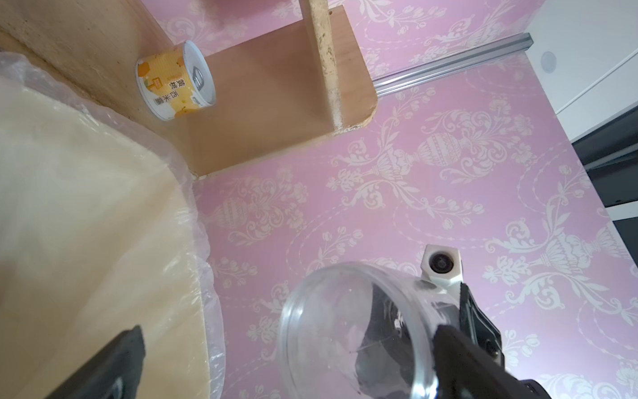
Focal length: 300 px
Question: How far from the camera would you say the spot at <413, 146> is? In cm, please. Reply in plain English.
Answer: Looks like 78.6 centimetres.

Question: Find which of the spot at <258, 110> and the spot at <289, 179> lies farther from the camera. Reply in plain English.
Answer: That's the spot at <289, 179>.

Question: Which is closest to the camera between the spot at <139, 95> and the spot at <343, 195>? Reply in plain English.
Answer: The spot at <139, 95>.

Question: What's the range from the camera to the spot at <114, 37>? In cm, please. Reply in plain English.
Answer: Estimated at 28.8 centimetres.

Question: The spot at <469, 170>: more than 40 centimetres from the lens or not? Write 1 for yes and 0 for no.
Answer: 1

